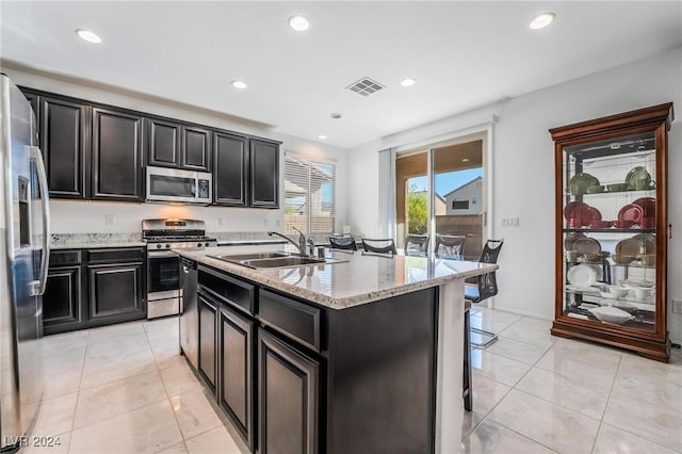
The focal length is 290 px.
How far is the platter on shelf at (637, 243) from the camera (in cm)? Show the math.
Opposite edges: (614, 250), (655, 241)
Actual span ≈ 38.1 cm
Span in the image = √((655 − 614)² + (250 − 241)²) = 42 px
Depth = focal length × actual span ÷ span in the image = 290 × 38.1 ÷ 42 = 263.1 cm
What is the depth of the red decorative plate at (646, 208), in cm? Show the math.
Opposite edges: (632, 203), (655, 203)
Actual span ≈ 20.8 cm
Span in the image = 655 − 632 = 23 px
Depth = focal length × actual span ÷ span in the image = 290 × 20.8 ÷ 23 = 262.3 cm
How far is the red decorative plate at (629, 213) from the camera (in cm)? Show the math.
Opposite edges: (618, 213), (643, 213)
Actual span ≈ 23.7 cm
Span in the image = 643 − 618 = 25 px
Depth = focal length × actual span ÷ span in the image = 290 × 23.7 ÷ 25 = 274.9 cm
